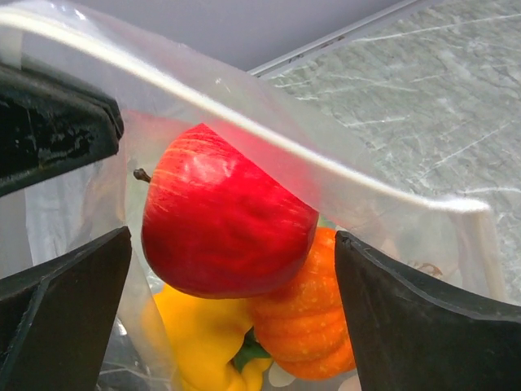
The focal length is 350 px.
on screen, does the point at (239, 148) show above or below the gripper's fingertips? Above.
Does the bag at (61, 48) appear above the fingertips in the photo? Yes.
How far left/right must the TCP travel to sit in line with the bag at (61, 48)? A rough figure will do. Left 4 cm.
